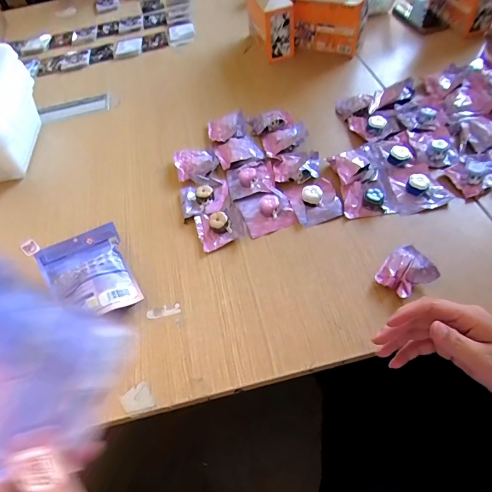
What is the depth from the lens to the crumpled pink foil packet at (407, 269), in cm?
50.4
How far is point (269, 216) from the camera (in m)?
0.601
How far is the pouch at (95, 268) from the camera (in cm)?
56.3
